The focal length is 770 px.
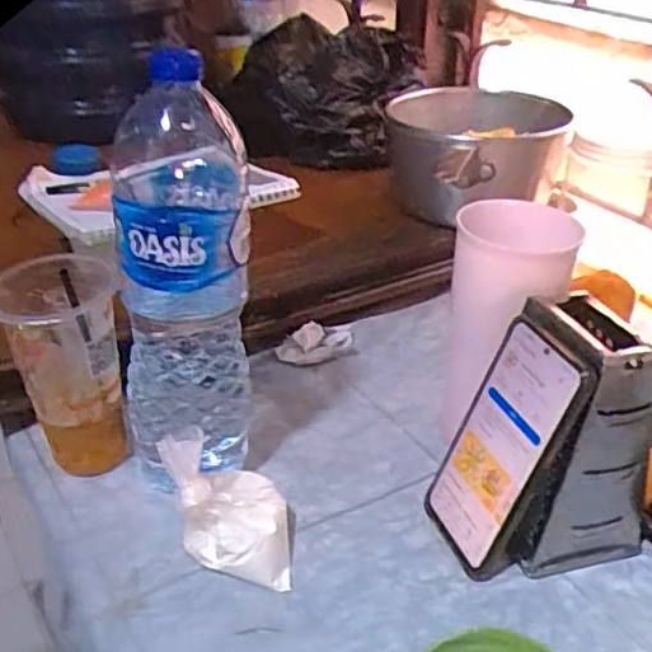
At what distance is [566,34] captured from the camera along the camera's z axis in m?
0.932

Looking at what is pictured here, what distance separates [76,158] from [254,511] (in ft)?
1.913

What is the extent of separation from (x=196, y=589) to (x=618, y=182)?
2.043 feet

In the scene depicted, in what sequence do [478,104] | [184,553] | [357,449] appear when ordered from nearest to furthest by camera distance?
1. [184,553]
2. [357,449]
3. [478,104]

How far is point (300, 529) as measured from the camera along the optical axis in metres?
0.559

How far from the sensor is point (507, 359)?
51.6 centimetres

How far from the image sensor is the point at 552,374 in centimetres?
48.7

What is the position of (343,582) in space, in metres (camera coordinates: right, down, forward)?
(0.012, 0.171, 0.518)

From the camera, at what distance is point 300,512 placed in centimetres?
57.3

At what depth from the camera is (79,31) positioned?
0.920 meters

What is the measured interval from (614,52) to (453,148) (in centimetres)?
30.4

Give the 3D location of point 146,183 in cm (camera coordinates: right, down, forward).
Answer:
(-12.6, -10.0, 53.7)

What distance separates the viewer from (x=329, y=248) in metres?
0.768

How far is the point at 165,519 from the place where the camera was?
22.17 inches

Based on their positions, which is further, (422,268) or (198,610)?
(422,268)

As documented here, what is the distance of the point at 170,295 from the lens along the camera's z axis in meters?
0.495

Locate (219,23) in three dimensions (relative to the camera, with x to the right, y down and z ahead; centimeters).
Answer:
(-19.6, -55.6, 140.8)

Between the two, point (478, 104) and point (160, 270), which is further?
point (478, 104)

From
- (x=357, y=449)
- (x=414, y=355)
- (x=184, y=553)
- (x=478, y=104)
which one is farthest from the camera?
(x=478, y=104)

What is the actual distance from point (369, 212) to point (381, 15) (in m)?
0.542

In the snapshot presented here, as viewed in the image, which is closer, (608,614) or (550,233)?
(608,614)

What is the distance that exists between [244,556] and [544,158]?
1.651ft

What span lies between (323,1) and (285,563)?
1.041 m
